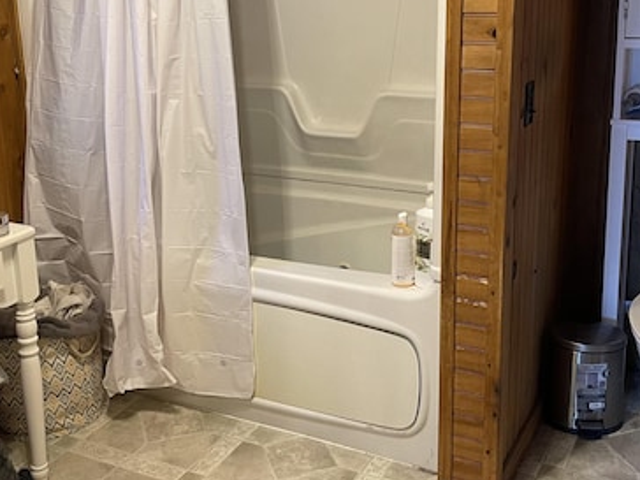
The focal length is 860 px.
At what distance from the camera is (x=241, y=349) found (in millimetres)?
2659

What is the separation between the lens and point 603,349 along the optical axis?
2.60 m

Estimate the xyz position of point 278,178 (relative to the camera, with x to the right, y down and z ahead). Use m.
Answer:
(-0.17, -0.25, 3.45)

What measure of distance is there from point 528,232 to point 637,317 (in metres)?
0.43

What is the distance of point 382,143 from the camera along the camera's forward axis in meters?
3.26

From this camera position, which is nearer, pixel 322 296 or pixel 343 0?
pixel 322 296

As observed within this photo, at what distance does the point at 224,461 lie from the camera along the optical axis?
2584mm

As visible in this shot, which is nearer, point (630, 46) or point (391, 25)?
point (630, 46)

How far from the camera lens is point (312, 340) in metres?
2.58

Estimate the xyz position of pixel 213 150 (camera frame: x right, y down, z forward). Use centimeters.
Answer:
(-31, -26, 250)

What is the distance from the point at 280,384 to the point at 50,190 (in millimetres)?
946

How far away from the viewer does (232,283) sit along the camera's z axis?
2593 mm

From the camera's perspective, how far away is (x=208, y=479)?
8.21 feet

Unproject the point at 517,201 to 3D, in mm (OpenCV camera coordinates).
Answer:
(506, -100, 2197)

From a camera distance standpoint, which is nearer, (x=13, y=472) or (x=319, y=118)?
(x=13, y=472)

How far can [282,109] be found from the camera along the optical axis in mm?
3396

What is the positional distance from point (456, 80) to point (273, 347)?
1038 mm

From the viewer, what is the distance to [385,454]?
257 cm

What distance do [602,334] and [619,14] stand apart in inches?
38.8

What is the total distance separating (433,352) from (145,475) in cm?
90

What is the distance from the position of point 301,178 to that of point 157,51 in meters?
1.09
